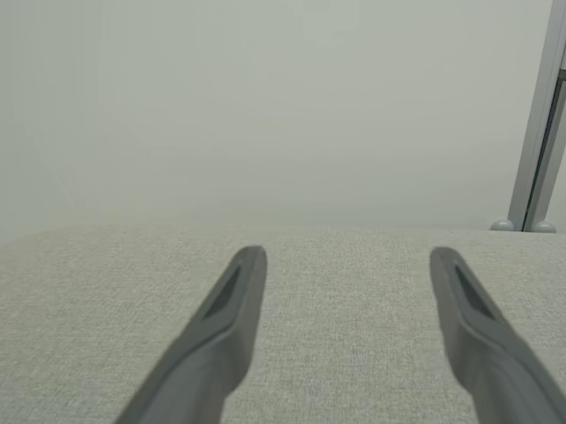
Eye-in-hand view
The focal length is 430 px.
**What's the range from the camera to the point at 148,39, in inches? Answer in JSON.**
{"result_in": 27.2}

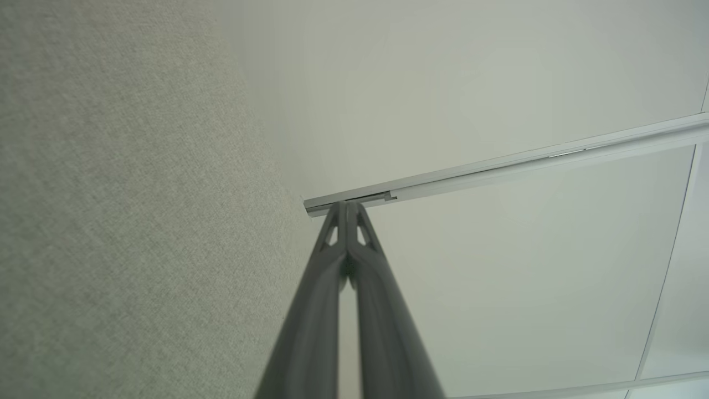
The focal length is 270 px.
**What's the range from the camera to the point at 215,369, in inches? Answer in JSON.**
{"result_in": 7.7}

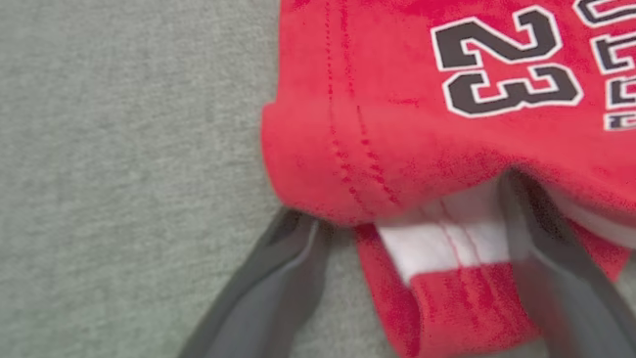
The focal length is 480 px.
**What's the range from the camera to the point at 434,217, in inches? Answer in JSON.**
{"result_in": 3.7}

